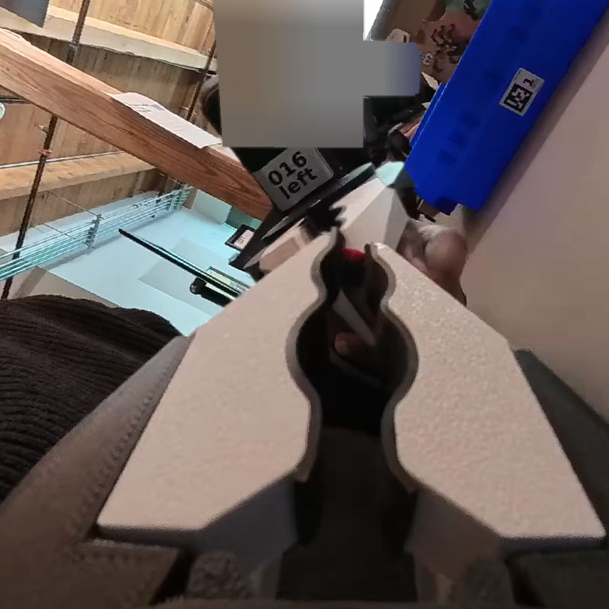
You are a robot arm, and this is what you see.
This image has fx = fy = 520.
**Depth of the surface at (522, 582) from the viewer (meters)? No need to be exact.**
Looks like 0.06 meters.

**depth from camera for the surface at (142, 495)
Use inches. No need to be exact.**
Around 3 inches.

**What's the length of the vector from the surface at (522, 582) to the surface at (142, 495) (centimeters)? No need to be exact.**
Looks like 5 centimeters.

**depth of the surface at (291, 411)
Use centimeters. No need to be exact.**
Its depth is about 8 centimeters.

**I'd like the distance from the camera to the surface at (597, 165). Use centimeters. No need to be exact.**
The surface at (597, 165) sits about 32 centimeters away.

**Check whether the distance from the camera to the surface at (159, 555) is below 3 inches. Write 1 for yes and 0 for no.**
1

